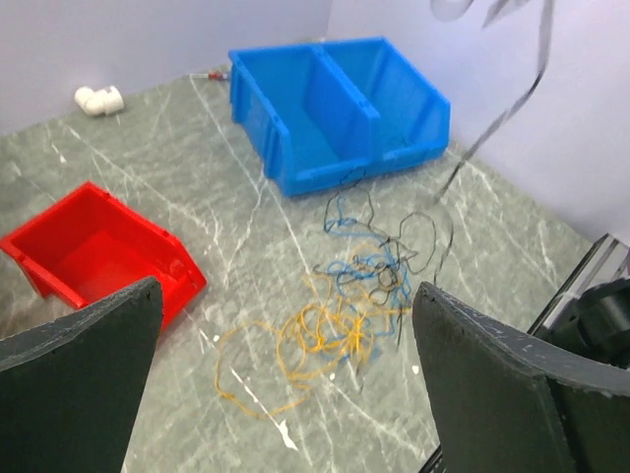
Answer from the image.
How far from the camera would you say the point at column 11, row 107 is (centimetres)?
About 60.0 cm.
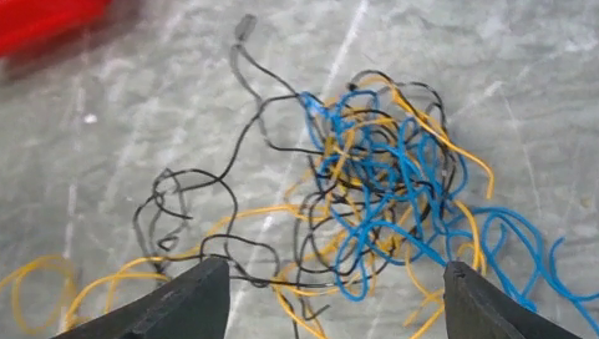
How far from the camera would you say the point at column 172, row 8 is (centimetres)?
About 34.2 cm.
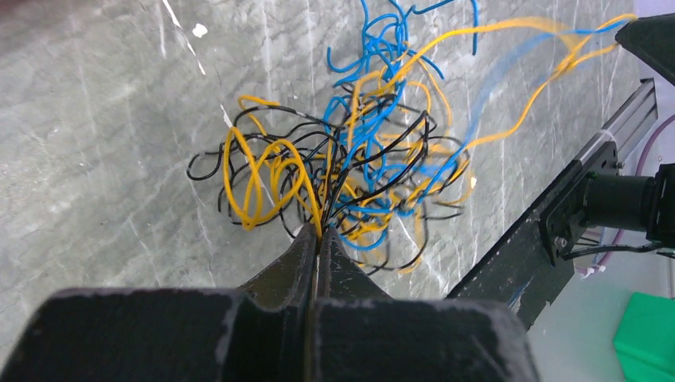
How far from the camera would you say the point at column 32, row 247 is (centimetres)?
About 14.4 cm.
